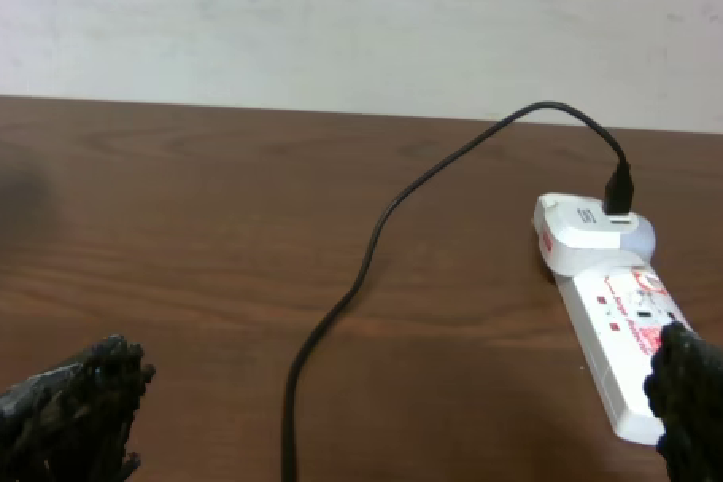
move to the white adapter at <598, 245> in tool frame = 137 millimeters to the right / 97 millimeters down / 217 millimeters forward
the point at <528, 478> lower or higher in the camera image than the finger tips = lower
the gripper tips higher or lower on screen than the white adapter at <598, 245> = lower
